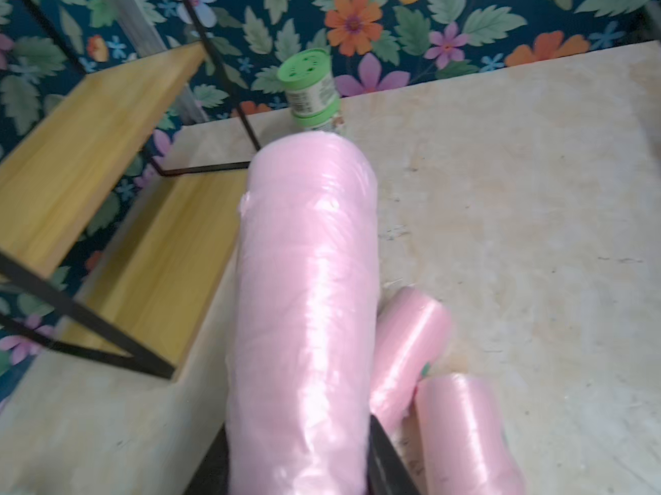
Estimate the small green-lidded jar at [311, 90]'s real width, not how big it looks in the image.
6.1 centimetres.
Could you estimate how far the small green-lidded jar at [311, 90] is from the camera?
42.0 centimetres.
